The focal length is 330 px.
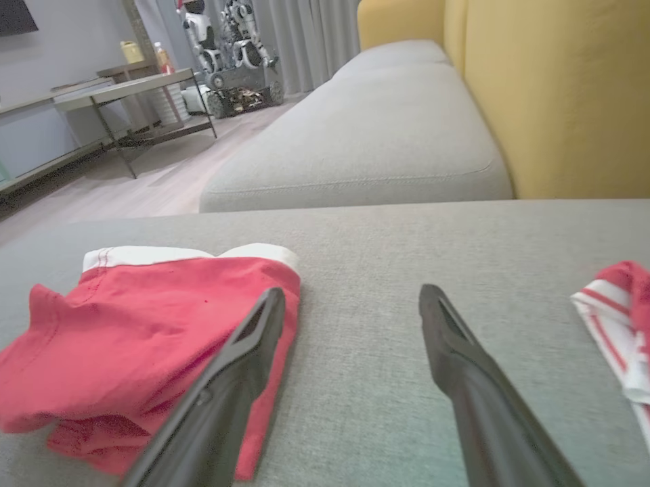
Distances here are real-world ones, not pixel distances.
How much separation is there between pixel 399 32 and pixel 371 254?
2.688 metres

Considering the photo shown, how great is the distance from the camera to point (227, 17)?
10.205 ft

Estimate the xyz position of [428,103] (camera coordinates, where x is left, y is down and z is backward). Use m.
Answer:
(-0.234, -0.317, -0.765)

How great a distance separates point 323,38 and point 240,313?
373.2cm

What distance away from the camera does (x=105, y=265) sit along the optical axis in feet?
0.797

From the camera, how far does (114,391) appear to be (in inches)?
6.06

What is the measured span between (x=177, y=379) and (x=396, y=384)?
0.358 ft

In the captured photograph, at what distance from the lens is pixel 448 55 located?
177.9 centimetres

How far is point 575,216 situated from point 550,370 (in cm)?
18.6

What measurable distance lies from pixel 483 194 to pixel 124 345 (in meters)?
0.497

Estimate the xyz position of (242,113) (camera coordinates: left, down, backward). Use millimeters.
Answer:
(742, -1182, -3199)

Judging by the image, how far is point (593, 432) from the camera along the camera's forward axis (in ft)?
0.425

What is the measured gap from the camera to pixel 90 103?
6.247 ft

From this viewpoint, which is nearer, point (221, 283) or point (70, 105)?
point (221, 283)

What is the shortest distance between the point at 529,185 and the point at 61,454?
23.02 inches

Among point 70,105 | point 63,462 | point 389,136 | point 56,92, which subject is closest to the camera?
point 63,462

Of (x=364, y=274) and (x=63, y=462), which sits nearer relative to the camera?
(x=63, y=462)

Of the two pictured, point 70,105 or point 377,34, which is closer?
point 70,105

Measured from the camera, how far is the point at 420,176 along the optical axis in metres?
0.517

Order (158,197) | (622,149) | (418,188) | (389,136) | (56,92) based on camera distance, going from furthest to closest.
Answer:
(56,92) > (158,197) > (389,136) > (418,188) > (622,149)

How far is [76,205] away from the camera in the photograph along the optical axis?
1.843 m

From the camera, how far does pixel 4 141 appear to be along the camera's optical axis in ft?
6.313

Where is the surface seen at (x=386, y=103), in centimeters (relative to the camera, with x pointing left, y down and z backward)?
(-14.6, -32.8, -80.0)
